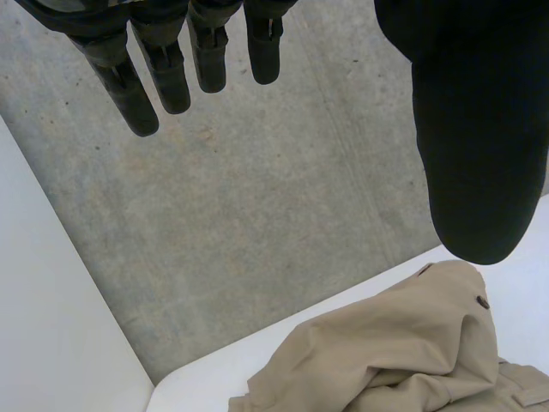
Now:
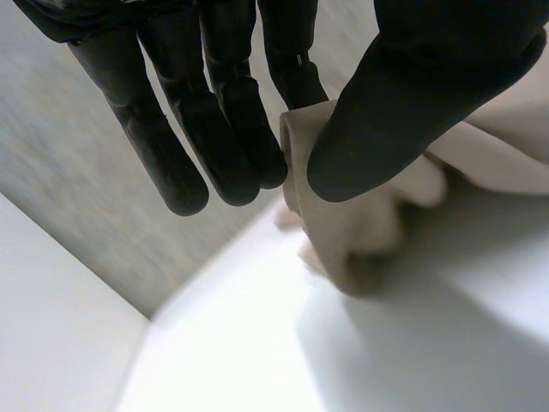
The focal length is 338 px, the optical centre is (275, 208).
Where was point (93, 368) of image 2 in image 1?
out of view
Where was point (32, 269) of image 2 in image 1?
[74, 322]
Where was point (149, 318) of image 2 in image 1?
[153, 381]
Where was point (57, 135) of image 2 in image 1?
[133, 194]
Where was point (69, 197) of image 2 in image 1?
[122, 251]
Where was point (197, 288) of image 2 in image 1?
[214, 378]
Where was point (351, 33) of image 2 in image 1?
[419, 184]
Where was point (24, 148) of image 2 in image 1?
[101, 196]
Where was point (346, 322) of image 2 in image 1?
out of view
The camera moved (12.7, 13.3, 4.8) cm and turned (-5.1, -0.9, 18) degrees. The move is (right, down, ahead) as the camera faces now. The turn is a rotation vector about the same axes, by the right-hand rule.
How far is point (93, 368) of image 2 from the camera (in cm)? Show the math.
Match in image 1: out of view, so can't triangulate
Depth ≈ 47.3 cm
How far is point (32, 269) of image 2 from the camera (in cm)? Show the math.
Match in image 1: (74, 322)
Lens distortion: small
Corrected for the turn = (74, 322) rotated by (5.1, 0.9, -18) degrees = (126, 342)
Shift in x = 126 − 32 = 94 px
Pixels from centre = 126 − 275 = -149 px
Depth = (focal length × move right − pixels from centre × move ahead) / shift = (338 × 12.7 − (-149) × 4.8) / 94 = (4292.6 − (-715.2)) / 94 = 5007.8 / 94 = 53.3 cm
